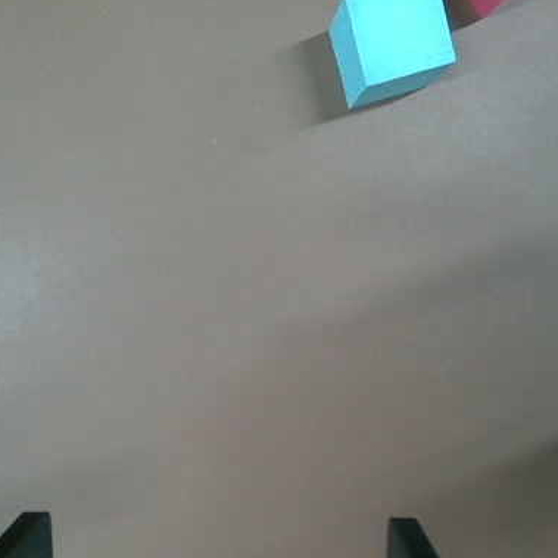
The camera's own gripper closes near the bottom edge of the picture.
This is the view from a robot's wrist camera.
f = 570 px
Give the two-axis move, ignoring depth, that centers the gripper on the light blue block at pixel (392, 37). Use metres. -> 0.097 right / 0.232 up
